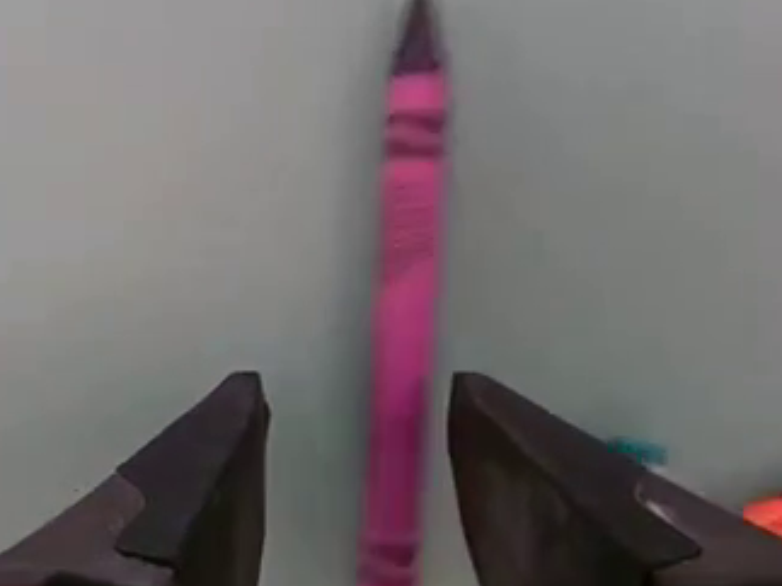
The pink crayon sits 1.4 cm from the gripper's fingertips.
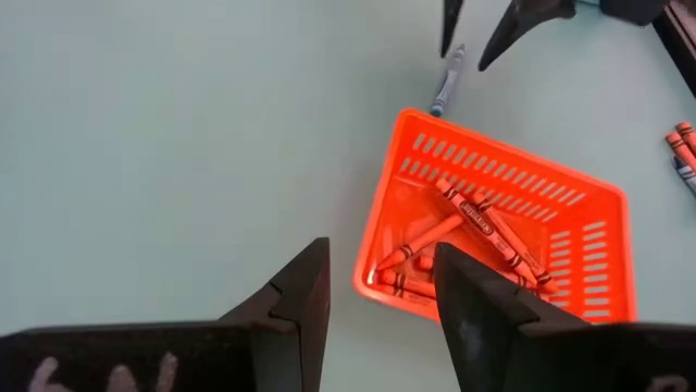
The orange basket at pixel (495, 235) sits 14.7 cm from the gripper's fingertips.
